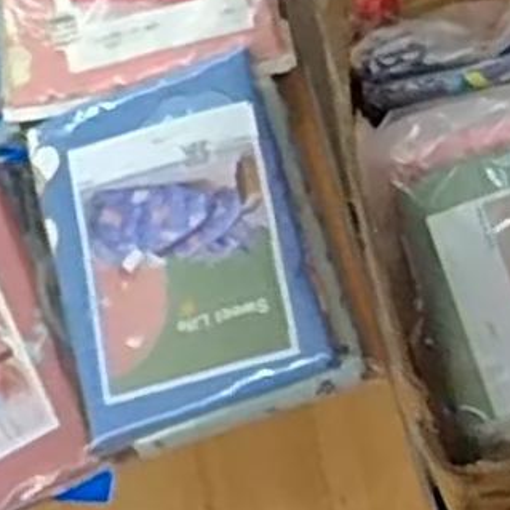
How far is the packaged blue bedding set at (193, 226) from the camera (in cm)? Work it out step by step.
Edges: (123, 91), (230, 427)
True span ~ 36.2 cm
Span in the image = sqrt((230 - 123)**2 + (427 - 91)**2) = 353 px
Focal length ~ 1100 px
Depth = focal length * true span / span in the image = 1100 * 36.2 / 353 = 112.8 cm
